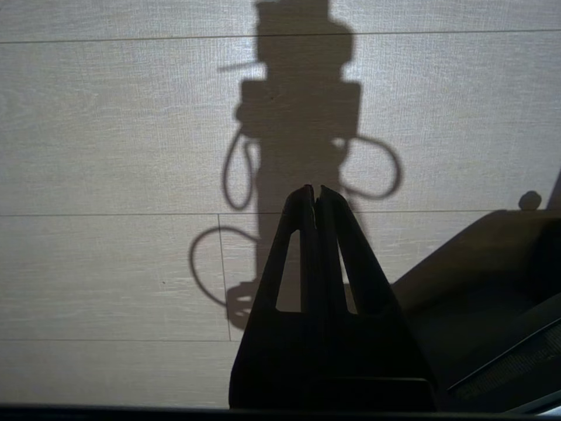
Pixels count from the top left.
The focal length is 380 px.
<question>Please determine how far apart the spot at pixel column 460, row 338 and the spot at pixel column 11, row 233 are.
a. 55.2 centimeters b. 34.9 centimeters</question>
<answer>a</answer>
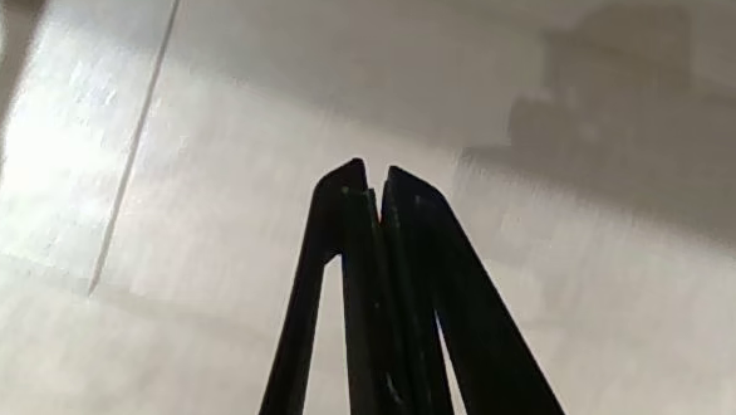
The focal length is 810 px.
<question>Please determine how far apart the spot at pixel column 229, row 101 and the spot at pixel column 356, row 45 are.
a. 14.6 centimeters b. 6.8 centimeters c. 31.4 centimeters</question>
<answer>b</answer>
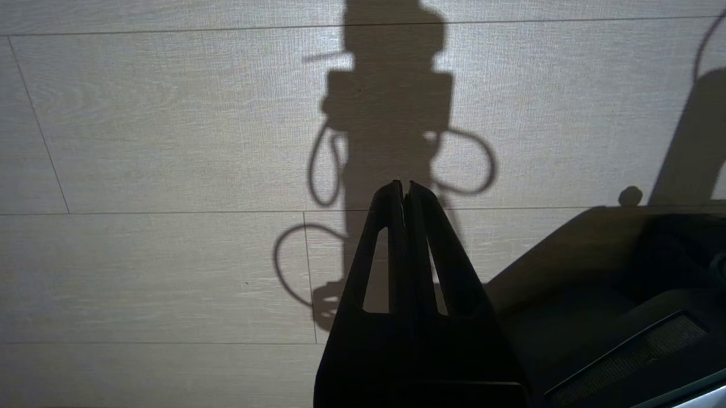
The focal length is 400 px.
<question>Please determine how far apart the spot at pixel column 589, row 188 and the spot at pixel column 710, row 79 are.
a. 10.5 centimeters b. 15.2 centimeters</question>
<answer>b</answer>
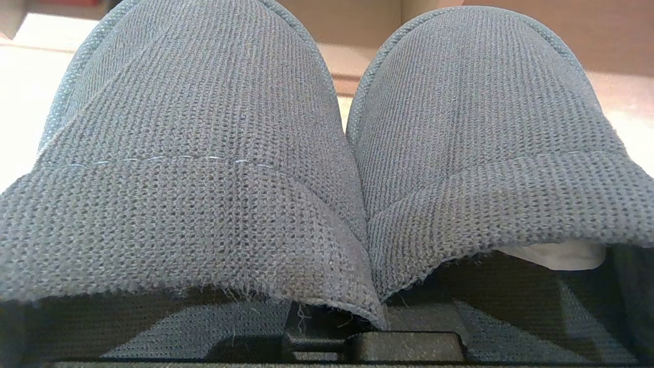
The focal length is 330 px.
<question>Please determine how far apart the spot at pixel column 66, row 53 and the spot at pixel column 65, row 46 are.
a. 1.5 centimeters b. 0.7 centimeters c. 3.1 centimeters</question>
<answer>c</answer>
